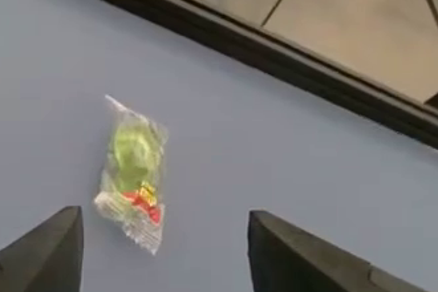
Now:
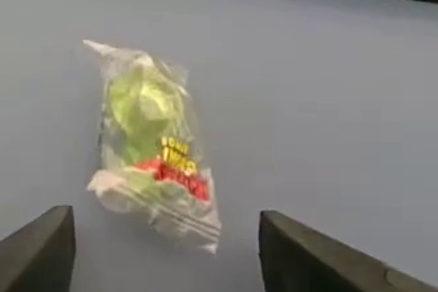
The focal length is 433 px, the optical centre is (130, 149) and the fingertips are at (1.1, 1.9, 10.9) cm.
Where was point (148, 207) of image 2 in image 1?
[124, 220]
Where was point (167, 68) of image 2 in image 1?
[156, 131]
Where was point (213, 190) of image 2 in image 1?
[162, 217]
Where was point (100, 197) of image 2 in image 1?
[100, 209]
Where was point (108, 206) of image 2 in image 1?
[103, 215]
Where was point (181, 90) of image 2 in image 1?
[160, 149]
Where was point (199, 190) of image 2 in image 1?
[155, 216]
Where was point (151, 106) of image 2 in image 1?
[142, 154]
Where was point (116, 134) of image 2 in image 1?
[114, 167]
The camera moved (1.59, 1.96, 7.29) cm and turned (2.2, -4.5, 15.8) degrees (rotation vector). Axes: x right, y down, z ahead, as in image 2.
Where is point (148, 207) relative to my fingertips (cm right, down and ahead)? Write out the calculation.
Same point in image 1: (124, 220)
Lens distortion: small
With the camera's turn undone = (124, 220) rotated by (-2.2, 4.5, -15.8) degrees = (180, 232)
Disparity in x = 180 − 148 = 32 px
Pixels from centre = 180 − 130 = 50 px
Depth = (focal length × move right − pixels from centre × move ahead) ÷ disparity = (433 × 1.59 − 50 × 7.29) ÷ 32 = (688.47 − 364.5) ÷ 32 = 323.97 ÷ 32 = 10.1 cm
Right of the camera = (x − centre x) × depth ÷ focal length = (148 − 130) × 10.1 ÷ 433 = 0.4 cm
Down from the camera = (y − centre y) × depth ÷ focal length = (207 − 149) × 10.1 ÷ 433 = 1.4 cm
Offset = (right, down, depth) − fingertips = (0.4, 1.4, 10.1) − (1.1, 1.9, 10.9) = (-0.7, -0.5, -0.8) cm
Would closing now pinch that exact spot? yes
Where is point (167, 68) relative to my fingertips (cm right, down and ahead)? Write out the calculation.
Same point in image 1: (156, 131)
Lens distortion: small
With the camera's turn undone = (156, 131) rotated by (-2.2, 4.5, -15.8) degrees = (186, 136)
Disparity in y = 136 − 68 = 68 px
Pixels from centre = 136 − 149 = -13 px
Depth = (focal length × move down − pixels from centre × move ahead) ÷ disparity = (433 × 1.96 − (-13) × 7.29) ÷ 68 = (848.68 − (-94.77)) ÷ 68 = 943.45 ÷ 68 = 13.9 cm
Right of the camera = (x − centre x) × depth ÷ focal length = (167 − 130) × 13.9 ÷ 433 = 1.2 cm
Down from the camera = (y − centre y) × depth ÷ focal length = (68 − 149) × 13.9 ÷ 433 = -2.6 cm
Offset = (right, down, depth) − fingertips = (1.2, -2.6, 13.9) − (1.1, 1.9, 10.9) = (0.1, -4.5, 3.0) cm
Would closing now pinch that exact spot? no
